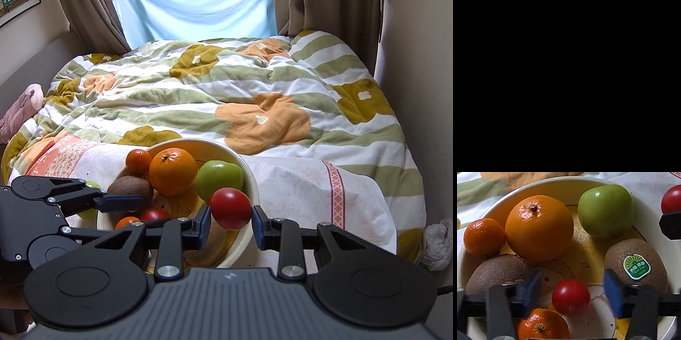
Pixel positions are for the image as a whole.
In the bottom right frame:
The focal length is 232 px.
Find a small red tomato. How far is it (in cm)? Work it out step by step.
Location: (571, 297)
Edge pixels: (551, 297), (590, 297)
Span in pixels = 590 - 551 = 39 px
True span ~ 3.1 cm
Depth = focal length * true span / span in pixels = 232 * 3.1 / 39 = 18.4 cm
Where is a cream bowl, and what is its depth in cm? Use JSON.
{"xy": [680, 265], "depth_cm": 18.2}
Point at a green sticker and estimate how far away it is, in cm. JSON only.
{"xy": [634, 266], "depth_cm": 17.1}
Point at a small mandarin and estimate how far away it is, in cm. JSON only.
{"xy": [484, 237], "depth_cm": 18.6}
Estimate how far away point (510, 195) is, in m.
0.23
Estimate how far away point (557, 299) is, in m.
0.17
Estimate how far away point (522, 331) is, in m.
0.15
